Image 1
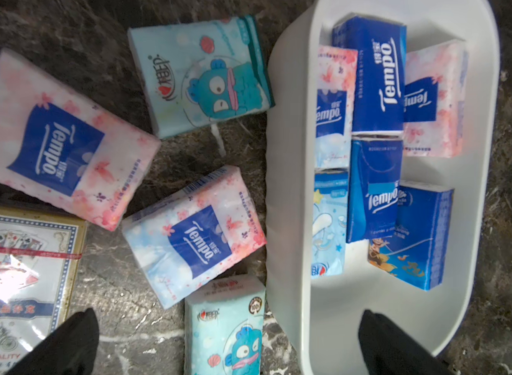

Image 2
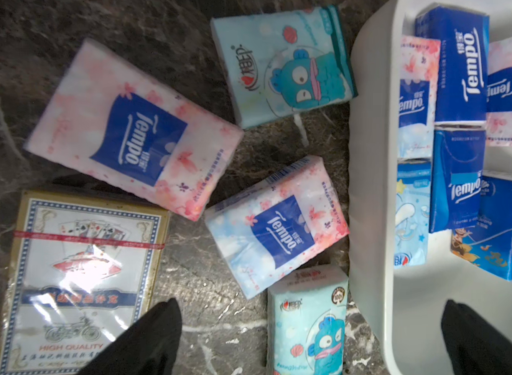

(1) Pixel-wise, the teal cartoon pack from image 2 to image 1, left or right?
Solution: left
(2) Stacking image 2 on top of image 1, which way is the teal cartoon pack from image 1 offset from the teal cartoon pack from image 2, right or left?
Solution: left
